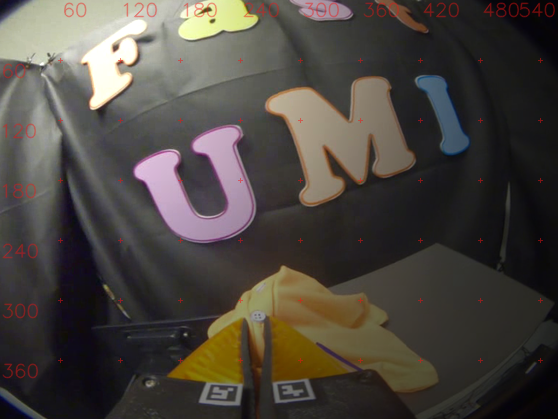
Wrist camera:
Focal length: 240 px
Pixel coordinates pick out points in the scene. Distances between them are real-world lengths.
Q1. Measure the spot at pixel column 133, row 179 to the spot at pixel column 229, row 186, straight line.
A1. 0.249 meters

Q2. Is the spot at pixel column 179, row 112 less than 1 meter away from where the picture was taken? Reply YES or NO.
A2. YES

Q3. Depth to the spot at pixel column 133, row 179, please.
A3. 0.512 meters

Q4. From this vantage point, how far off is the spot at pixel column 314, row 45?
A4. 0.478 meters

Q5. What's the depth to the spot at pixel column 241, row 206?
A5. 0.543 meters

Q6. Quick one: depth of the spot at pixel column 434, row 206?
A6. 0.569 meters

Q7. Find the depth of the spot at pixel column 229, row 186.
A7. 0.530 meters

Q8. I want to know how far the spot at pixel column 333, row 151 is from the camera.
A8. 0.525 meters

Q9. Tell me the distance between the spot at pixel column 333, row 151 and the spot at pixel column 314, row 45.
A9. 0.344 meters

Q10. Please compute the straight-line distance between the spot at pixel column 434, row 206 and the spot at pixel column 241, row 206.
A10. 0.522 meters

